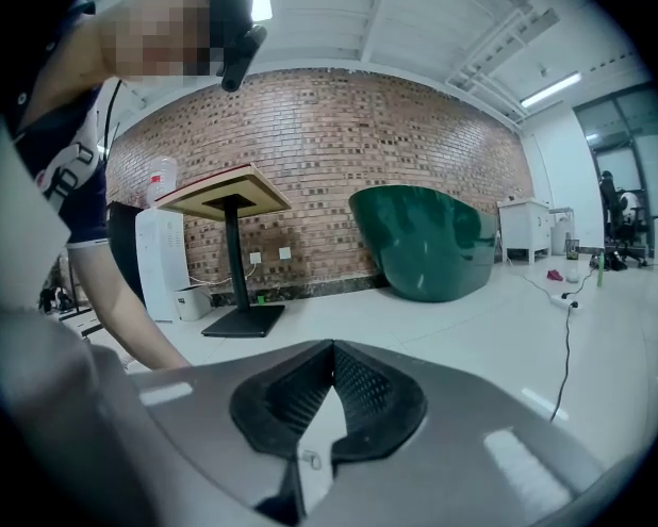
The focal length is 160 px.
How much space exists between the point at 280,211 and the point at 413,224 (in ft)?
3.182

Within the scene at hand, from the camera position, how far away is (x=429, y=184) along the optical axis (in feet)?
4.326

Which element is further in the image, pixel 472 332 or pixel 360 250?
pixel 360 250

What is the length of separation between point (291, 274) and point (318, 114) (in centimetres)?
146.5

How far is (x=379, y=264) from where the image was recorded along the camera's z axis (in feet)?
3.269

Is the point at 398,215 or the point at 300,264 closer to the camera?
the point at 398,215

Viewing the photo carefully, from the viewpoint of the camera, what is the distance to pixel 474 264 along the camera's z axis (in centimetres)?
78.9

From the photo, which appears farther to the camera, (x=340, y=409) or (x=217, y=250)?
(x=217, y=250)

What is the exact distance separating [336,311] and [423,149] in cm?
174.2

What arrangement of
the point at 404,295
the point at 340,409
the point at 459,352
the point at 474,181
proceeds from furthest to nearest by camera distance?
the point at 474,181
the point at 404,295
the point at 459,352
the point at 340,409

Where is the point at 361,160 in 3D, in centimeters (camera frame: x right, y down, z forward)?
(27.6, -89.7, 123.2)

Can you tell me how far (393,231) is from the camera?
776 millimetres

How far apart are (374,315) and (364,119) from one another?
1.687 metres

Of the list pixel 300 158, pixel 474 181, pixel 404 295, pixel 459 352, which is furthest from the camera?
pixel 474 181

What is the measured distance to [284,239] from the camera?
1.241 metres

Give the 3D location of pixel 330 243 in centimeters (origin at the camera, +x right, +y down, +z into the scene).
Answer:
(1.3, -16.3, 128.0)

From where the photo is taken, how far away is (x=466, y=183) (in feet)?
4.486

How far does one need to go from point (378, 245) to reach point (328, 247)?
1.580 feet

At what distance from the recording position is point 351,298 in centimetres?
115.4

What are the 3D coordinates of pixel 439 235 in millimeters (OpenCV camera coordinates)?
(541, -135, 688)

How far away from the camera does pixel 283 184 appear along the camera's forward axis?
119.5 centimetres

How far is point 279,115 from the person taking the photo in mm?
1113

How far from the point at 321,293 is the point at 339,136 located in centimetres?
136.8
